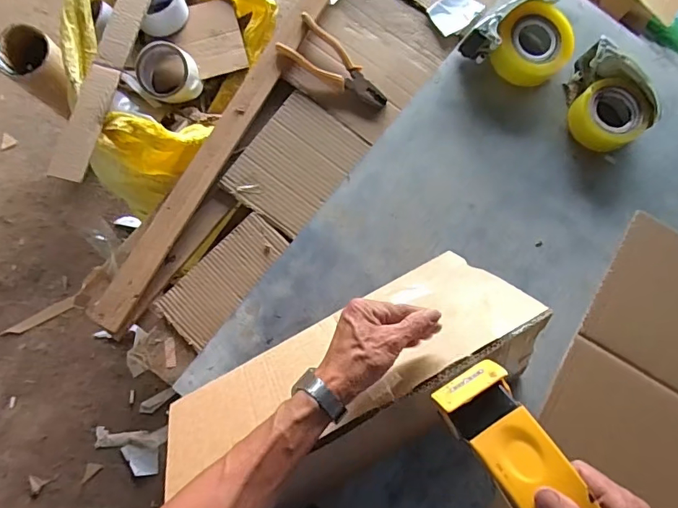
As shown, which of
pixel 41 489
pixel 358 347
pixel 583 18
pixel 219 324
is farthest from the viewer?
pixel 41 489

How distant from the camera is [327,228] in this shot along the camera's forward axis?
714 millimetres

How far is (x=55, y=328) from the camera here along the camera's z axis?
1420 millimetres

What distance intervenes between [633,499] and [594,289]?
0.397 metres

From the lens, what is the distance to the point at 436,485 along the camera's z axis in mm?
693

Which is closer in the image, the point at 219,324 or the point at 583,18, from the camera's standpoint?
the point at 219,324

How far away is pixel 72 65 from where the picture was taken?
70.4 cm

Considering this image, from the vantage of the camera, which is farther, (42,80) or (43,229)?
(43,229)

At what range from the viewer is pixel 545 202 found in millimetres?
743

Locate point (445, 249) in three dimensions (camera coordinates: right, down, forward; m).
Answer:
(0.166, -0.007, 0.721)

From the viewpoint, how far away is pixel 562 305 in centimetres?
71.6

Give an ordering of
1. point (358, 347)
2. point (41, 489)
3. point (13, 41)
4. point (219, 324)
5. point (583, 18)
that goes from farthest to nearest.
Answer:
1. point (41, 489)
2. point (13, 41)
3. point (583, 18)
4. point (219, 324)
5. point (358, 347)

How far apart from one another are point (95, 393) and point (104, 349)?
0.424 ft

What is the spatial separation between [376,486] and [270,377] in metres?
0.235

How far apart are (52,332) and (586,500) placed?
1503 mm

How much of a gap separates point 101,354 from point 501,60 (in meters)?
1.321

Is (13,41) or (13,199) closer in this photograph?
(13,41)

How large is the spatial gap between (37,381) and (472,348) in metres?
1.411

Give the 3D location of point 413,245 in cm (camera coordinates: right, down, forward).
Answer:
(11.5, -1.3, 71.4)

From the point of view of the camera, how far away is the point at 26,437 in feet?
4.414

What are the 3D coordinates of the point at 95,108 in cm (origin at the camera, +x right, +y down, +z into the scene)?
(-36.9, -22.0, 69.5)

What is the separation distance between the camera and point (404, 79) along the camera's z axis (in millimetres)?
743

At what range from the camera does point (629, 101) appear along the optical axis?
0.723 m
